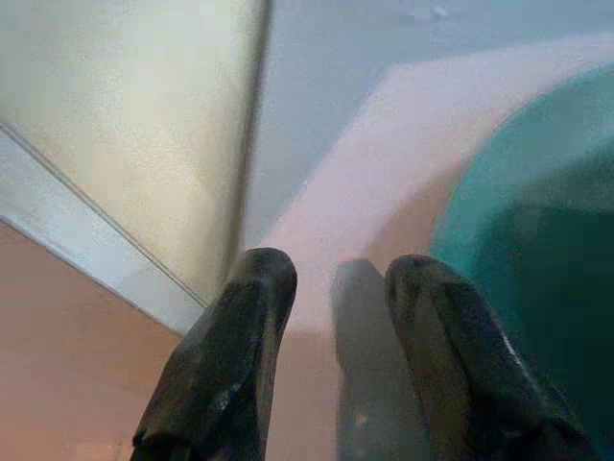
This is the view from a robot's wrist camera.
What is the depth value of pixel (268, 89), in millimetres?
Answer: 250 millimetres
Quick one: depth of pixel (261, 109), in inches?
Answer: 9.5 inches
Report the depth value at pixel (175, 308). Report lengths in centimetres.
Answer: 15.0 centimetres
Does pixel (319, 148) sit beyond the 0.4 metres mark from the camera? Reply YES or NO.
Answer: NO
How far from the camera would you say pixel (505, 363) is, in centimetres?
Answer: 6.0 centimetres
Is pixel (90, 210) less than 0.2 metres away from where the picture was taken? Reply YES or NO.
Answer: YES
